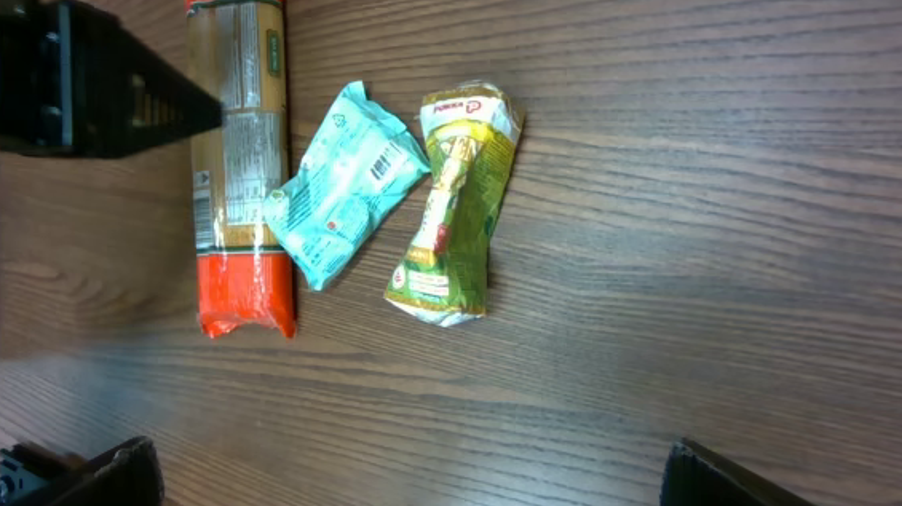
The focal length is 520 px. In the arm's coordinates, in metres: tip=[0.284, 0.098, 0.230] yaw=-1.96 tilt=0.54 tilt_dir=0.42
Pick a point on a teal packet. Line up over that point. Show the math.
Teal packet: at (366, 162)
Spot straight below the gripper: (568, 313)
Offset right in the image ~ -0.127 m
Offset up in the image ~ 0.095 m
Image right, in the arm's axes = (cos(yaw), sin(yaw)) = (cos(-1.96), sin(-1.96)) = (-0.379, -0.925)
Image up, in the arm's axes = (-sin(yaw), cos(yaw)) = (0.925, -0.379)
Move = offset right * image right + offset up * image up = -0.127 * (-0.379, -0.925) + 0.095 * (0.925, -0.379) = (0.136, 0.081) m
New position = tip + move = (0.284, 0.098) + (0.136, 0.081) = (0.420, 0.179) m
Distance to move = sqrt(0.136**2 + 0.081**2) = 0.158 m
Lined up already (within 0.02 m)? 0.158 >= 0.02, so no
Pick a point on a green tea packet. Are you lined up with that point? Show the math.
Green tea packet: at (471, 120)
Spot straight below the gripper: (568, 313)
Offset right in the image ~ -0.048 m
Offset up in the image ~ 0.109 m
Image right, in the arm's axes = (cos(yaw), sin(yaw)) = (cos(-1.96), sin(-1.96)) = (-0.379, -0.925)
Image up, in the arm's axes = (-sin(yaw), cos(yaw)) = (0.925, -0.379)
Move = offset right * image right + offset up * image up = -0.048 * (-0.379, -0.925) + 0.109 * (0.925, -0.379) = (0.119, 0.003) m
New position = tip + move = (0.284, 0.098) + (0.119, 0.003) = (0.403, 0.101) m
Distance to move = sqrt(0.119**2 + 0.003**2) = 0.119 m
Lined up (within 0.02 m)? 0.119 >= 0.02, so no
